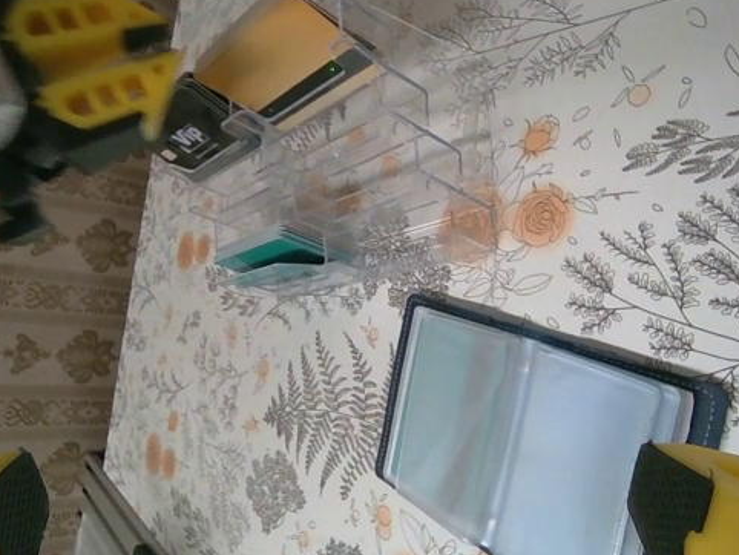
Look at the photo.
Estimate depth: the surface at [241, 474]. No need to be exact.

about 45 cm

Distance from camera: which is greater, the surface at [235, 213] or the black card at [198, 134]?

the surface at [235, 213]

Give me the range from the camera to the surface at [348, 428]. No need to be exact.

about 36 cm

the depth at the surface at [140, 236]? No need to be exact.

about 69 cm

